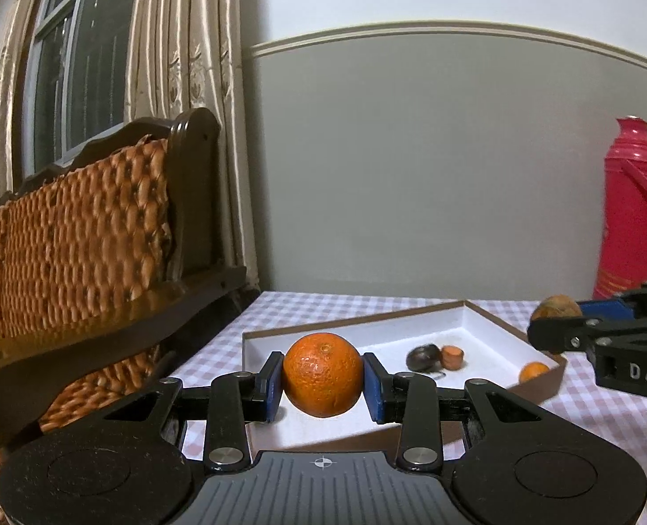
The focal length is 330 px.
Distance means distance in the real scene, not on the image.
What's the spatial distance between the point at (227,307) and the point at (58,155)? Roughly is fine. Answer: About 140 cm
What's the spatial distance between the point at (425,363) and the point at (467,71)? Roughly is fine. Answer: About 54 cm
What's the spatial distance between the point at (125,307) and the point at (325,179)? Roughly is fine. Answer: About 45 cm
Of the point at (293,274) and the point at (58,155), which one is farther from the camera? Answer: The point at (58,155)
Tell me which of the point at (467,71) and the point at (125,307) sits nearer to the lens. Answer: The point at (125,307)
